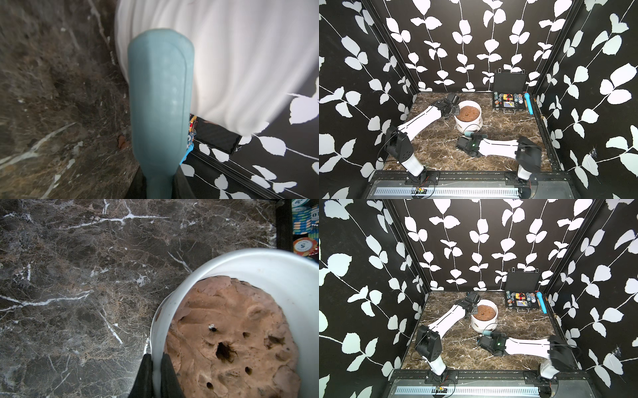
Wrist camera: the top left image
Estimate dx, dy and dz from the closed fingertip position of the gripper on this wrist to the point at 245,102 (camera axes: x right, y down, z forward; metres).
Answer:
(0.059, -0.051, -0.020)

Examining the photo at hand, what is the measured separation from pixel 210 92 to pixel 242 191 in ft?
2.64

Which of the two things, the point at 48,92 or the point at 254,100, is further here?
the point at 48,92

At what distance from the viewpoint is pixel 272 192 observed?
0.57 meters

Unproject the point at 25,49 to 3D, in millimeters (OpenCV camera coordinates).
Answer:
(-108, -41, 91)

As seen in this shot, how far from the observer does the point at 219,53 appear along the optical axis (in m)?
0.07

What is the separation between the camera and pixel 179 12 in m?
0.08

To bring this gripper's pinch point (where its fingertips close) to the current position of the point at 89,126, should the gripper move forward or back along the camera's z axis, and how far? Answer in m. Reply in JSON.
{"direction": "forward", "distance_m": 0.060}

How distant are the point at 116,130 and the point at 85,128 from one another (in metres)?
0.06

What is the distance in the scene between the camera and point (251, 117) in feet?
0.26

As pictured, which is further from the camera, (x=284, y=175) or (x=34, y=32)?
(x=284, y=175)

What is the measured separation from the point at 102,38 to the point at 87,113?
3.59 inches

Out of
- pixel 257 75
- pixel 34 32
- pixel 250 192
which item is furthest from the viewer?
pixel 250 192

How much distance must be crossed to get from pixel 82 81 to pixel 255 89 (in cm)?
16.3

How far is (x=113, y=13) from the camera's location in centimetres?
13.5

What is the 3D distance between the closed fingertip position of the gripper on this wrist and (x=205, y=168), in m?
0.76

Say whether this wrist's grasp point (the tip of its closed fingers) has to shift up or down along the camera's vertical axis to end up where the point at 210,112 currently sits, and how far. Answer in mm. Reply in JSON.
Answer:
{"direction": "up", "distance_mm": 42}

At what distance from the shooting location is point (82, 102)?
0.454 ft

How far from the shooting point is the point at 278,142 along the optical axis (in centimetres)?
48.4

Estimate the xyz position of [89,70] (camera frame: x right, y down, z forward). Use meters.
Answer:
(-0.082, -0.036, 0.134)

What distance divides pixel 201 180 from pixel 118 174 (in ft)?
1.94

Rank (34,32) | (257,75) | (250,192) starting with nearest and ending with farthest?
(257,75) < (34,32) < (250,192)

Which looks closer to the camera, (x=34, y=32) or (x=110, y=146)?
(x=34, y=32)

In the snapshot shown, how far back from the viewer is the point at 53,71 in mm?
109

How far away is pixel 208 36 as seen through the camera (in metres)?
0.07

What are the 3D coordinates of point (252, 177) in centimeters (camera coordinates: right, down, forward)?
(52.1, 38.6, 61.1)
